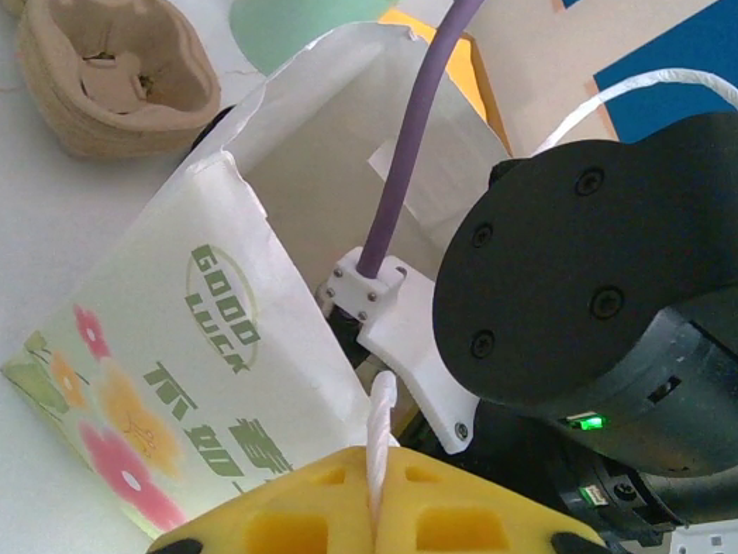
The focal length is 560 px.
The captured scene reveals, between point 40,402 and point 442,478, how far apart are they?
0.290 meters

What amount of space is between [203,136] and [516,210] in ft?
1.064

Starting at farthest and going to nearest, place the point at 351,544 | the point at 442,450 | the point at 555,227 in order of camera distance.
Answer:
the point at 442,450
the point at 555,227
the point at 351,544

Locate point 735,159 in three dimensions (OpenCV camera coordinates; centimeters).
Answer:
(6.1, -1.9, 9.1)

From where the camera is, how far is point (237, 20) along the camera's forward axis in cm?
50.6

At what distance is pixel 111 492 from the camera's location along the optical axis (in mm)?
321

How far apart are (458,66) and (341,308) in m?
0.584

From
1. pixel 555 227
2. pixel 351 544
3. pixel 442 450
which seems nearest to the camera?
pixel 351 544

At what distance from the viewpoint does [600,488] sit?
16.3 cm

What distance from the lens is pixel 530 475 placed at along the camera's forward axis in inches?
6.99

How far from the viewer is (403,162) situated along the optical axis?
171 millimetres

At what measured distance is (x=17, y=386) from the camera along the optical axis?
11.99 inches

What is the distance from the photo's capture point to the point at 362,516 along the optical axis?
6.9cm

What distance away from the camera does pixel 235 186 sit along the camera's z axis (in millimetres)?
135

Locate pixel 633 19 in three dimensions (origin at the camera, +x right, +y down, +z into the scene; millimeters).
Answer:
(361, -353, 748)

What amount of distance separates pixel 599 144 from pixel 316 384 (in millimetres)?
91

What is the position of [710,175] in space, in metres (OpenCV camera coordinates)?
(0.056, -0.017, 0.090)

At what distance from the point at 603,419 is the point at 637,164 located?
47mm

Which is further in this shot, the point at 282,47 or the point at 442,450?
the point at 282,47

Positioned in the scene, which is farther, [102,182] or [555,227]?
[102,182]

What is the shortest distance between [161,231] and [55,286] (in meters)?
0.235

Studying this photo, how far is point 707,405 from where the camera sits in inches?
4.12

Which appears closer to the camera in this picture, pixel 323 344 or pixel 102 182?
pixel 323 344
